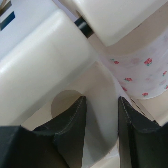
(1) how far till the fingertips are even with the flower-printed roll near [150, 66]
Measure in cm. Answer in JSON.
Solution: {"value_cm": 4.3}
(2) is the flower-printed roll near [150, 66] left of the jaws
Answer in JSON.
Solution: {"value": false}
